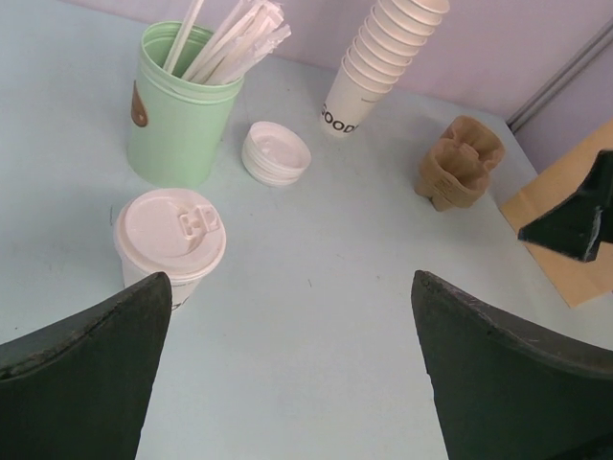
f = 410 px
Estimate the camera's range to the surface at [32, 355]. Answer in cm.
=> Approximately 7.5 centimetres.
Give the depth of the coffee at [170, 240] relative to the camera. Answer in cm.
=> Approximately 32.8 centimetres.
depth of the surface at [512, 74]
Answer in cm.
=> Approximately 92.7 centimetres.
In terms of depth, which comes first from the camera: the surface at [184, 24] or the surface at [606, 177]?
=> The surface at [606, 177].
